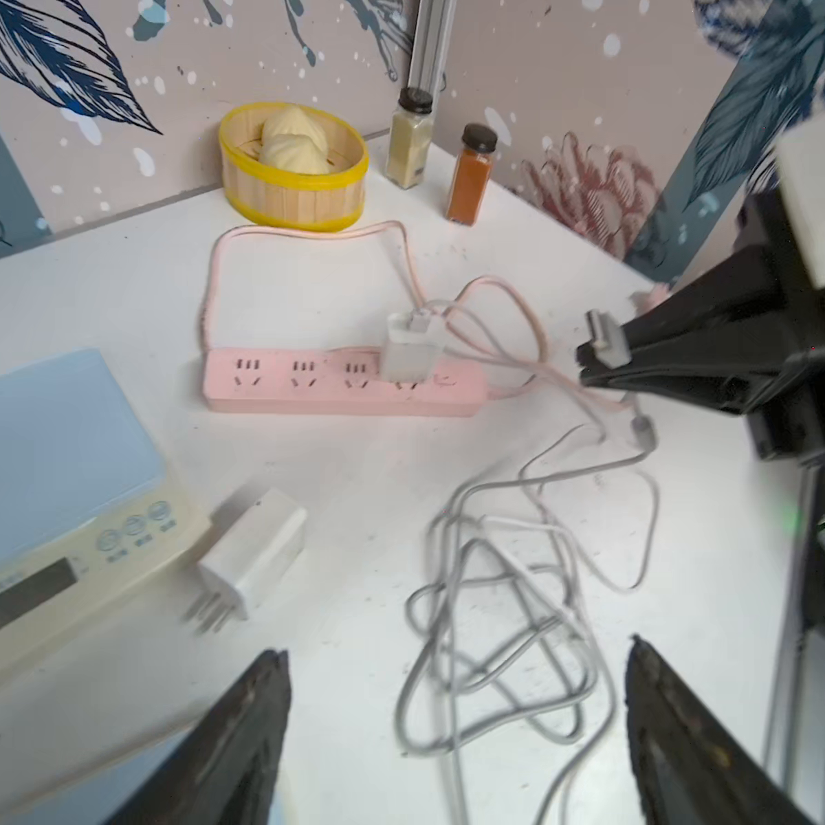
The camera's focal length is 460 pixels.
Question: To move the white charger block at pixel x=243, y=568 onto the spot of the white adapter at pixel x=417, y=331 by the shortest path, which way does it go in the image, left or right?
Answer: Right.

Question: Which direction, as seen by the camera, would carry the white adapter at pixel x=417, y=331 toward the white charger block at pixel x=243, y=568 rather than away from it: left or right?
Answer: Left.

